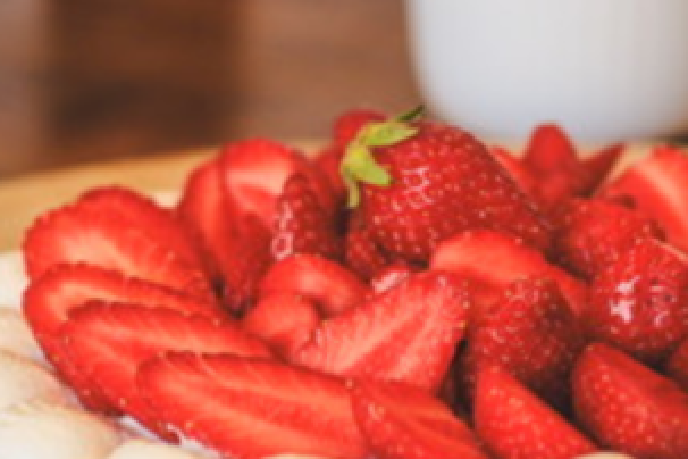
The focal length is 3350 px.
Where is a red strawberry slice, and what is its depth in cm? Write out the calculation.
Position in the image: (250, 407)
Edges: (139, 382), (362, 432)
Size in the image = sqrt((362 - 139)^2 + (432 - 382)^2) = 229 px
Actual size: about 4.2 cm
Depth = focal length * actual size / size in the image = 3350 * 4.2 / 229 = 61.4 cm
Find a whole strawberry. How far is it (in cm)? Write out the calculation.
Position in the image: (432, 187)
Edges: (341, 162), (546, 223)
Size in the image = sqrt((546 - 341)^2 + (223 - 162)^2) = 214 px
Actual size: about 4.2 cm
Depth = focal length * actual size / size in the image = 3350 * 4.2 / 214 = 65.7 cm
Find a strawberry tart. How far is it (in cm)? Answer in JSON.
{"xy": [462, 403], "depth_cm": 64.2}
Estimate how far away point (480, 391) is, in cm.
62.4
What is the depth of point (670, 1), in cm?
85.0
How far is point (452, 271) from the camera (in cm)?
65.0
